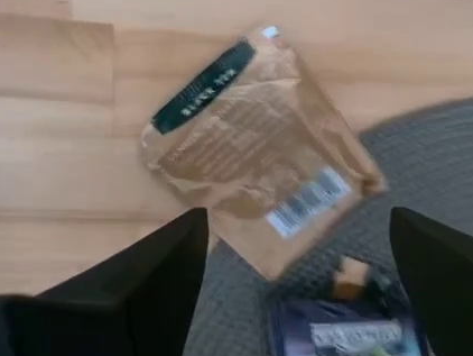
If the hand keeps moving straight where it points, how far until the fingertips are level with the brown sachet seen at column 254, row 149? Report lengths in cm. Answer in a sentence. -> Counting only the direction the gripper points, the brown sachet seen at column 254, row 149 is ahead of the jaw tips by 2.8 cm.
how much to move the arm left or right and up or down so it lines up with the brown sachet seen at column 254, row 149
Report lengths in cm. Answer in a sentence. -> Pointing the fingers straight at the brown sachet seen at column 254, row 149 calls for a shift of 1.5 cm left and 1.5 cm up.
